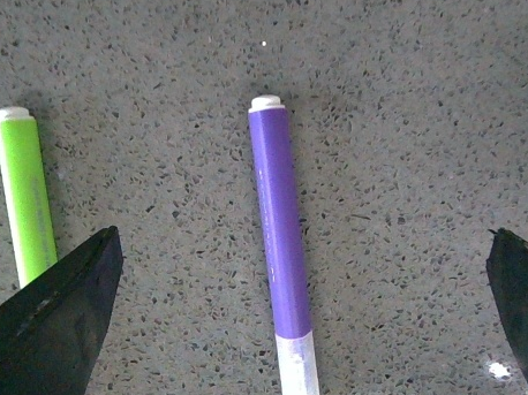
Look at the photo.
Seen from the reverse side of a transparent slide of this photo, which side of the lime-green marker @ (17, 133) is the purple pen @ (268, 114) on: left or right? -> left
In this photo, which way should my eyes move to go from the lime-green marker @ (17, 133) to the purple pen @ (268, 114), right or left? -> right
